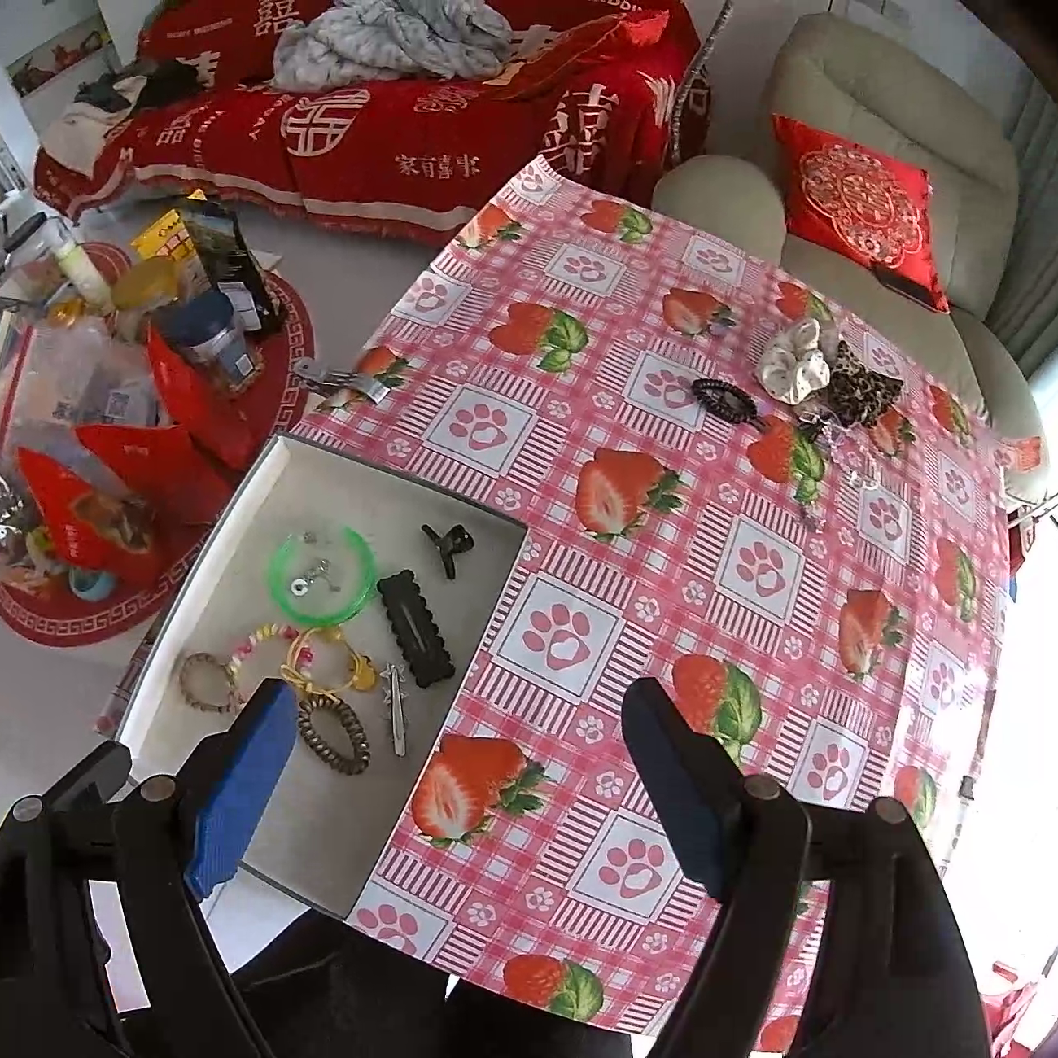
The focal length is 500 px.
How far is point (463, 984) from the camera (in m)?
0.261
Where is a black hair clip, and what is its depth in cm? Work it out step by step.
Position in the image: (419, 637)
Edges: (391, 576), (438, 681)
Span in pixels = sqrt((438 - 391)**2 + (681 - 576)**2) = 115 px
True span ~ 7.9 cm
Distance from the camera = focal length * true span / span in pixels = 500 * 7.9 / 115 = 34.3 cm
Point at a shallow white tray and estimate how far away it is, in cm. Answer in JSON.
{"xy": [324, 828], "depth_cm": 29.4}
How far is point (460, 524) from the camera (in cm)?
34.3
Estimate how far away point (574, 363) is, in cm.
41.4
